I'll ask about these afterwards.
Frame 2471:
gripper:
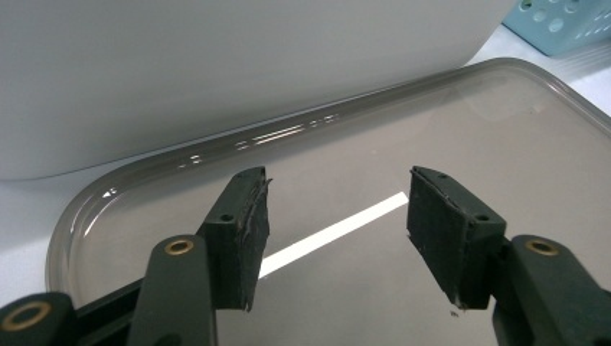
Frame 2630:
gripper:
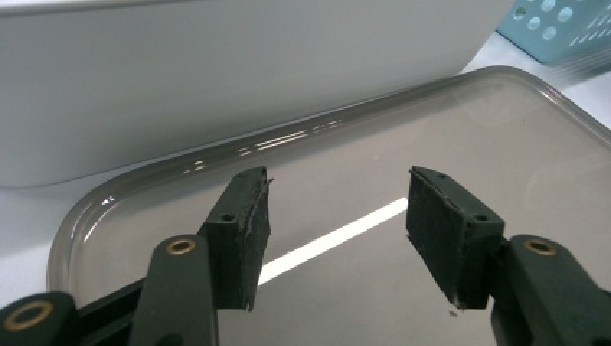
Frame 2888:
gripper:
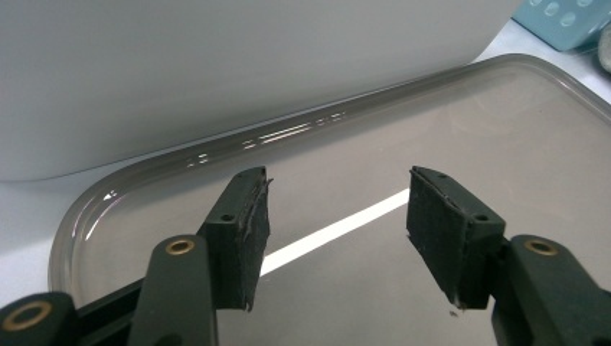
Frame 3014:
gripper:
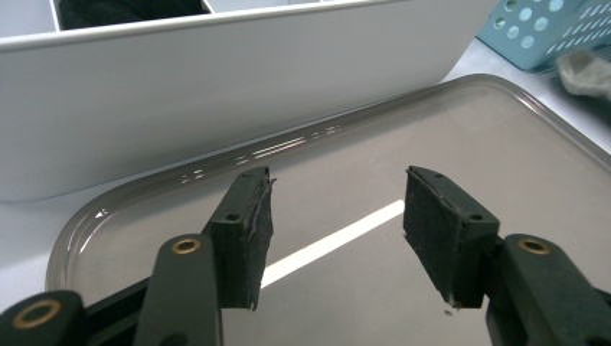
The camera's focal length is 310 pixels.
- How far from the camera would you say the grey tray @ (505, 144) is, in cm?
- 20.9 centimeters
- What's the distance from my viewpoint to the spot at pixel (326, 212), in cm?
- 15.7 centimeters
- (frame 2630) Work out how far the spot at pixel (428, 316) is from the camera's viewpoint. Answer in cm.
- 12.5 centimeters
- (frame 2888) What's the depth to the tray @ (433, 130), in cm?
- 17.7 centimeters
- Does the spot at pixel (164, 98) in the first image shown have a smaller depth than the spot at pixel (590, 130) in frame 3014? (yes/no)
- yes
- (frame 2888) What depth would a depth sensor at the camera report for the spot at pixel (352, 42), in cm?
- 13.8 centimeters
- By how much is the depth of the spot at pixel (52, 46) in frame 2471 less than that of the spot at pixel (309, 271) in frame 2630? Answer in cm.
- 4.3 centimeters
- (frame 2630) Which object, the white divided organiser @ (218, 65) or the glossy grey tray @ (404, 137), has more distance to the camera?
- the glossy grey tray
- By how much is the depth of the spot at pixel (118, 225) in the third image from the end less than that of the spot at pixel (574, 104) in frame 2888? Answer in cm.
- 8.7 centimeters
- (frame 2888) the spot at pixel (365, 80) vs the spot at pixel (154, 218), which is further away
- the spot at pixel (365, 80)
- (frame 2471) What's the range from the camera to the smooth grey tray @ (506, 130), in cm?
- 19.4 centimeters
